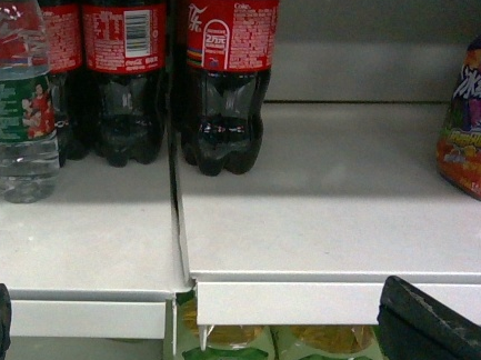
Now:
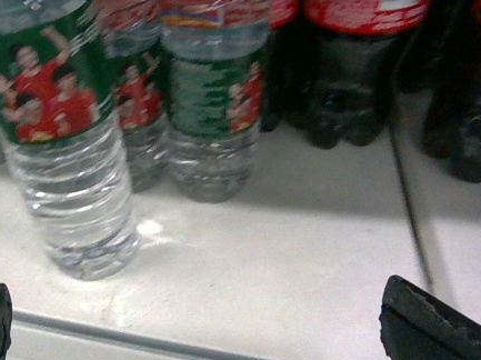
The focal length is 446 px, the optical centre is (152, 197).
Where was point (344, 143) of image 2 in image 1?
[133, 162]
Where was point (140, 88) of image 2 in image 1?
out of view
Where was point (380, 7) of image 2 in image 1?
[126, 55]
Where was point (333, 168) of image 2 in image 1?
[124, 177]
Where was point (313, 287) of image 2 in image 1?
[95, 244]
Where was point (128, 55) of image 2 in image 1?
out of view
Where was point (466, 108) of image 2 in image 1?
[196, 123]
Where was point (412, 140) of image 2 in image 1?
[180, 157]
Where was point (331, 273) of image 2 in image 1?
[110, 236]
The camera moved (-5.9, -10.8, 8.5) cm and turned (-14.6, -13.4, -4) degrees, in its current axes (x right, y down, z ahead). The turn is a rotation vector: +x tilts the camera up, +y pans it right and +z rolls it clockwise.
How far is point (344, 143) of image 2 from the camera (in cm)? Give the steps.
Same point in image 1: (133, 162)
Lens distortion: small
With the camera's turn undone = (133, 162) rotated by (14.6, 13.4, 4) degrees = (248, 43)
Disparity in y = 43 − 143 = -100 px
Pixels from centre = 43 − 197 = -154 px
Depth = (focal length × move down − pixels from centre × move ahead) / disparity = (446 × (-10.8) − (-154) × 8.5) / (-100) = (-4816.8 − (-1309)) / (-100) = -3507.8 / (-100) = 35.1 cm
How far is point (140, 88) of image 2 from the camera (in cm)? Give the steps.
Same point in image 1: out of view, so can't triangulate
Estimated depth ≈ 27.6 cm
